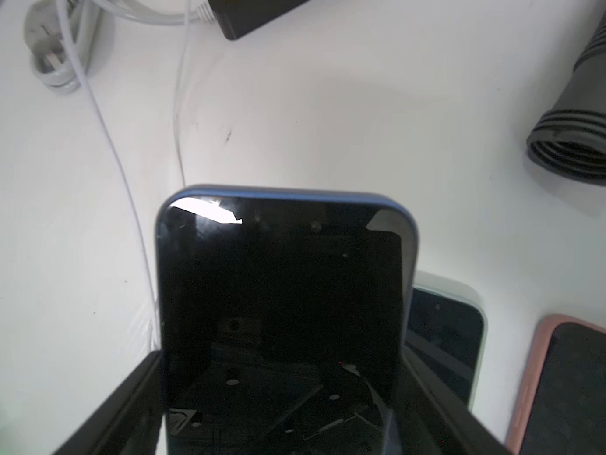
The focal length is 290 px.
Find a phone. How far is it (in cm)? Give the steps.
Position in the image: (287, 270)
Edge pixels: (161, 326), (405, 326)
Size in the image = 405 - 161 = 244 px
Actual size ≈ 6.9 cm
Depth = focal length · actual size / size in the image = 290 · 6.9 / 244 = 8.2 cm
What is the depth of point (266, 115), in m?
0.23
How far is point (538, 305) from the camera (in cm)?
18.8
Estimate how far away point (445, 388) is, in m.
0.07
